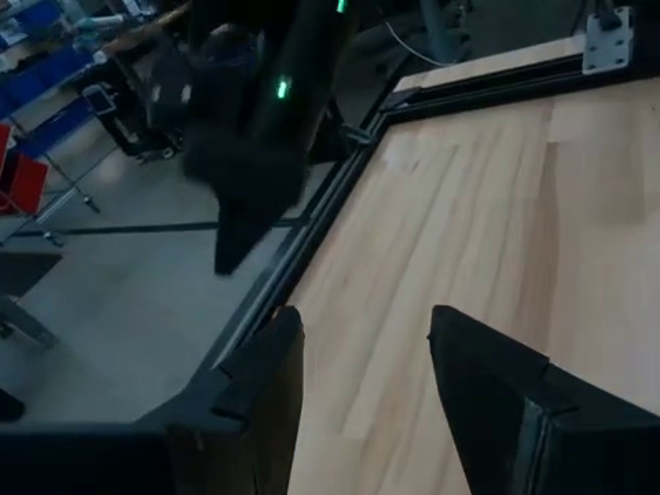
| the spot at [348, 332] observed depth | 44 centimeters |
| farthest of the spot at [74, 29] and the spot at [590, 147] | the spot at [74, 29] |
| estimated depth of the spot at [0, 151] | 308 centimeters |
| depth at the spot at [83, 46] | 347 centimeters |
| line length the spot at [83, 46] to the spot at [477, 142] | 387 centimeters |
